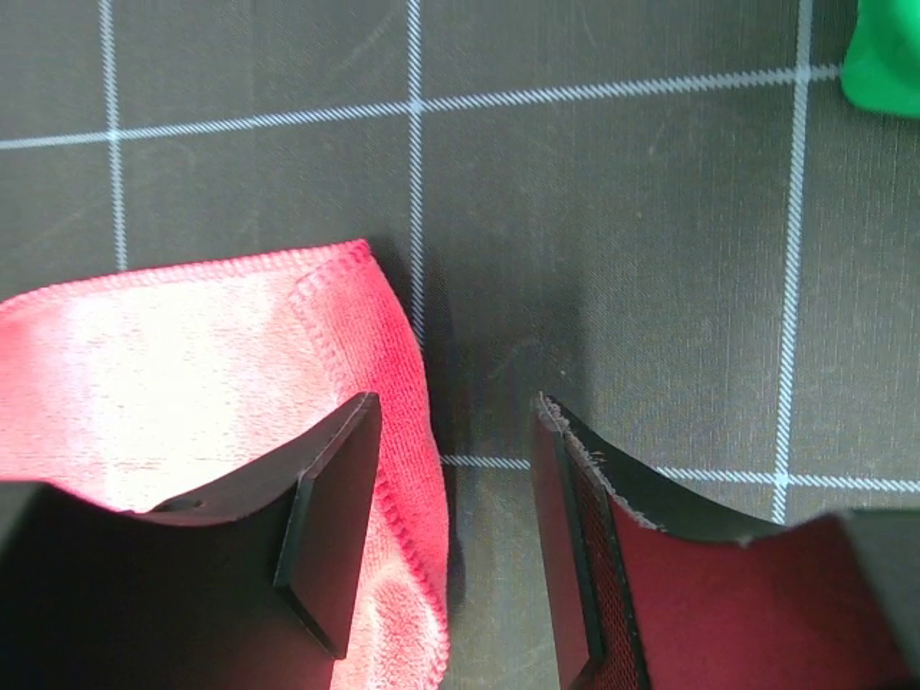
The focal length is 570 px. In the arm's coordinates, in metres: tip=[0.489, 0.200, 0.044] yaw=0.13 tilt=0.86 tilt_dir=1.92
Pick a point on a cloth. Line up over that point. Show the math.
Cloth: pixel (148, 381)
Spot straight below the gripper: (471, 399)
Gap right in the picture ≈ -0.117 m
Gap up in the picture ≈ 0.001 m
Picture right, in the arm's axes = (cos(yaw), sin(yaw)) = (cos(0.13), sin(0.13)) = (0.992, 0.130)
Picture up, in the arm's axes = (-sin(yaw), cos(yaw)) = (-0.130, 0.992)
Move = gap right × picture right + gap up × picture up = -0.117 × (0.992, 0.130) + 0.001 × (-0.130, 0.992) = (-0.116, -0.014) m
Target = tip + move = (0.489, 0.200) + (-0.116, -0.014) = (0.373, 0.186) m
Length of the move = √((-0.116)² + (-0.014)²) = 0.117 m
Lined up before moving (within 0.02 m)? 0.117 ≥ 0.02, so no
